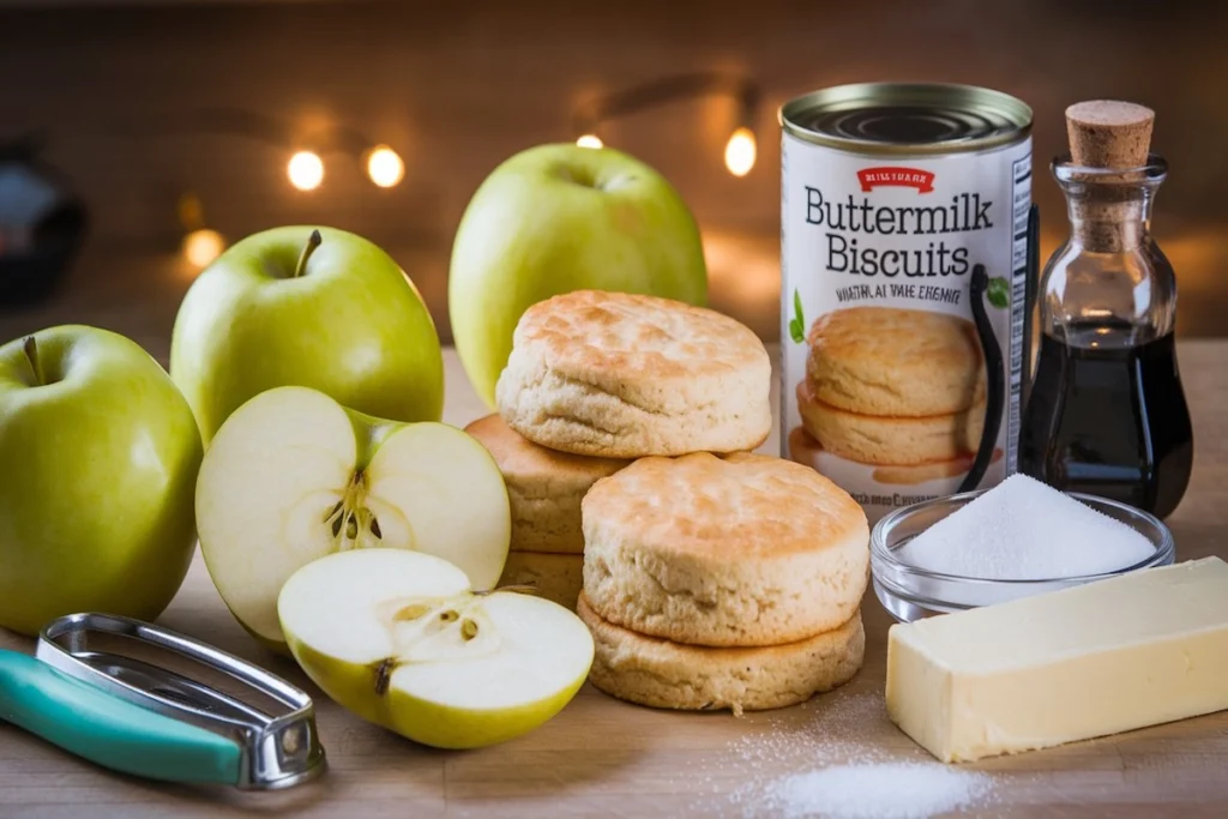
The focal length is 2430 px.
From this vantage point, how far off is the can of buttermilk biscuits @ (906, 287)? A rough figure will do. About 68 centimeters.
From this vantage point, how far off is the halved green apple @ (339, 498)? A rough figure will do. About 63 centimeters.
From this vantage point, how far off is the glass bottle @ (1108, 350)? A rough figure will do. About 68 centimeters.
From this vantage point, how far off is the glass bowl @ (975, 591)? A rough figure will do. About 62 centimeters.
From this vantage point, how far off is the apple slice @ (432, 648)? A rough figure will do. About 58 centimeters.
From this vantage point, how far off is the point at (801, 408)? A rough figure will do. About 70 centimeters.
